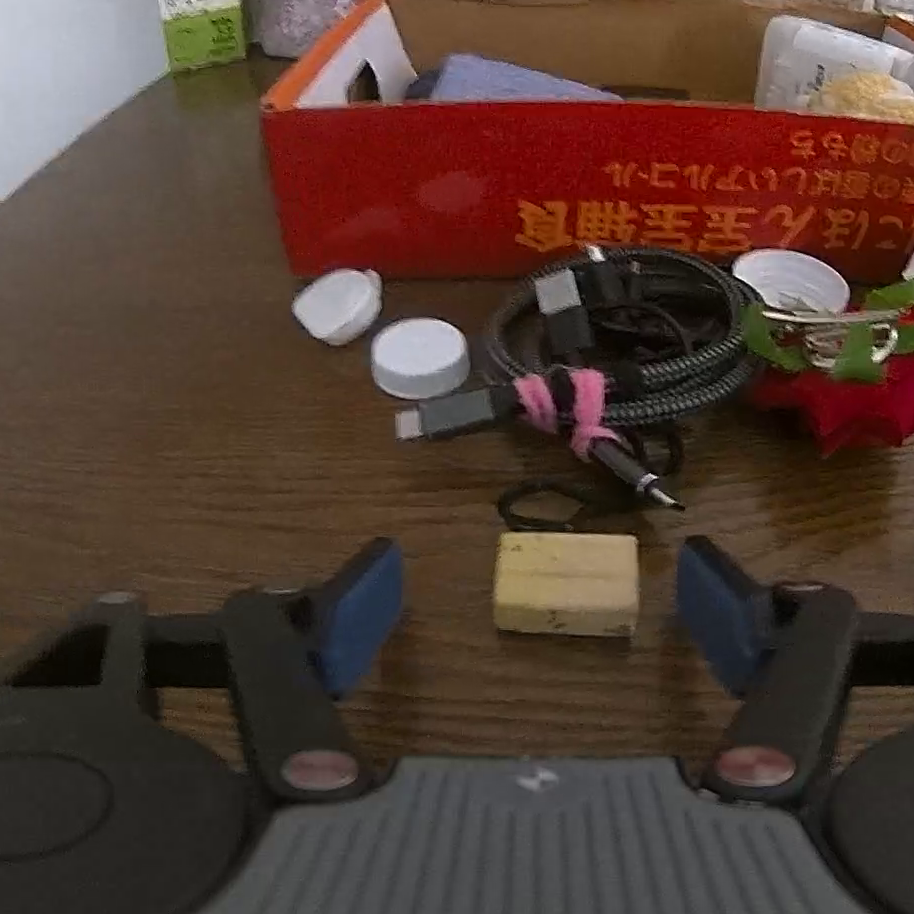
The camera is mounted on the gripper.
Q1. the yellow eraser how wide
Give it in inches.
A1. 1.2

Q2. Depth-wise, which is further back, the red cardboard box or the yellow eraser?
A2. red cardboard box

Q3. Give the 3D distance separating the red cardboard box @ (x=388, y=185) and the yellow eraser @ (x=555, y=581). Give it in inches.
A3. 5.9

